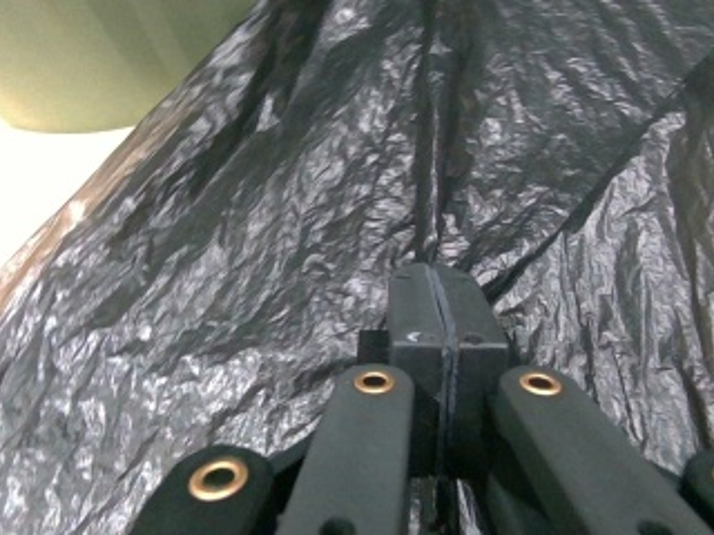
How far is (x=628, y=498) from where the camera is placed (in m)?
0.049

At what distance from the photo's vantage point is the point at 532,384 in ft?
0.235

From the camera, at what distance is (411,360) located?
77 mm

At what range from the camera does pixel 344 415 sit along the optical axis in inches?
2.54

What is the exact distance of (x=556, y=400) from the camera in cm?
6.6

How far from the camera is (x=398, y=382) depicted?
0.234 feet

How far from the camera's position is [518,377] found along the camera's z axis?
0.071 metres

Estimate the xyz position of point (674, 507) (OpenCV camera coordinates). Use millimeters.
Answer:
(32, 24, 47)

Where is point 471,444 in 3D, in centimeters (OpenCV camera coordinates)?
(1.9, 2.9, 7.8)

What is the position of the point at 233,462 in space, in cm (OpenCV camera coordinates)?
(-1.5, 2.4, 5.9)

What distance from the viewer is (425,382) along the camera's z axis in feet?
0.253

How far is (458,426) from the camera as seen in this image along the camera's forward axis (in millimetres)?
78
